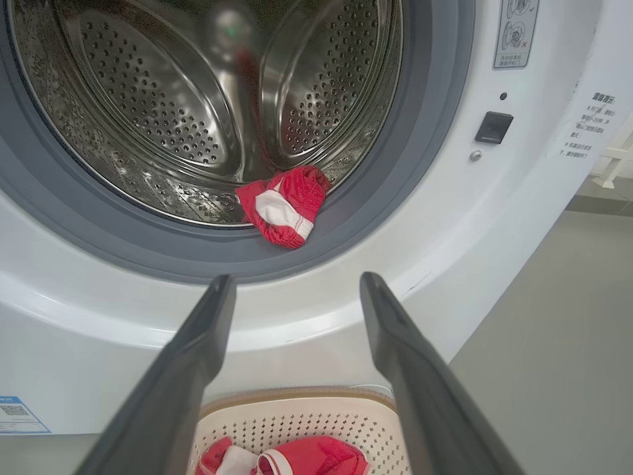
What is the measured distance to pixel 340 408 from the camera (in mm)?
411

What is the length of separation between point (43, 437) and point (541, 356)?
2.917 ft

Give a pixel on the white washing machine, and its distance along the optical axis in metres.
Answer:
[535, 198], 0.267 metres

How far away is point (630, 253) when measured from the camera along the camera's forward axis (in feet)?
3.62

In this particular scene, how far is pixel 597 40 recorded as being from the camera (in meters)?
0.19

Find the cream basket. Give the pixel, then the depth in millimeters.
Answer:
(297, 412), 404 millimeters

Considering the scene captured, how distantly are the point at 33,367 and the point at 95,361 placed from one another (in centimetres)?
6.3

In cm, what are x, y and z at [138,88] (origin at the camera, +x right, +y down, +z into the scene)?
(-27.1, -22.7, 46.0)

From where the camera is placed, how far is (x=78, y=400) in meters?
0.34

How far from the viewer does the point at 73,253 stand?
0.24 meters

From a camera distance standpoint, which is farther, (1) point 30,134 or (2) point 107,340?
(2) point 107,340

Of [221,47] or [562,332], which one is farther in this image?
[562,332]

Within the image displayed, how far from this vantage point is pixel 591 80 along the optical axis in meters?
0.21

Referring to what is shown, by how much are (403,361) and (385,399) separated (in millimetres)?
374

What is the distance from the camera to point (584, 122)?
0.23 m

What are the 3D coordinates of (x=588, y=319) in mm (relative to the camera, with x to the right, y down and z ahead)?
(670, 203, 806)

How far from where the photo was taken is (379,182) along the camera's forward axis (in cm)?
26.1

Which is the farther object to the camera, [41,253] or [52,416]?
[52,416]

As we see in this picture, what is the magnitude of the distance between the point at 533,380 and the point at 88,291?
75.8 cm
